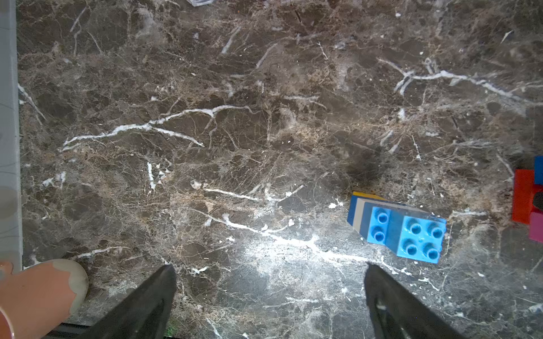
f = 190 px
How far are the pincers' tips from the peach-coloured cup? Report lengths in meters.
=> about 0.351 metres
